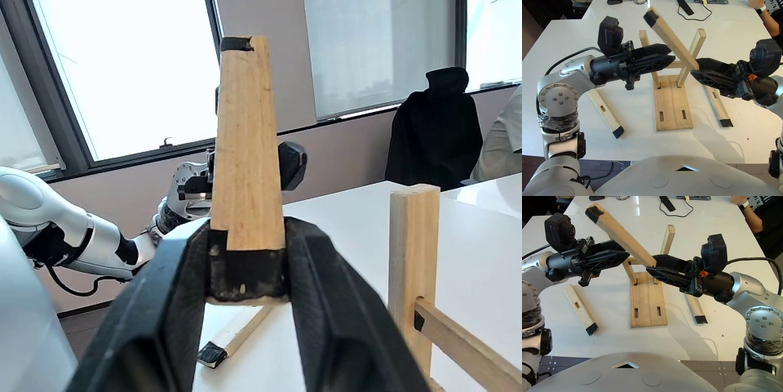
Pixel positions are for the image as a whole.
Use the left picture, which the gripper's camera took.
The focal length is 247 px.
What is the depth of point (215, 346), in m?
0.359
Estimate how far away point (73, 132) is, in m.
1.271
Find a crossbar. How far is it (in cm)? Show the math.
Location: (460, 339)
Endpoints: (456, 362), (476, 336)
Size in pixels = sqrt((476 - 456)**2 + (362 - 336)**2) = 33 px
Actual size ~ 2.4 cm
Depth = focal length * actual size / size in pixels = 247 * 2.4 / 33 = 18.0 cm
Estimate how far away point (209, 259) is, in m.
0.088
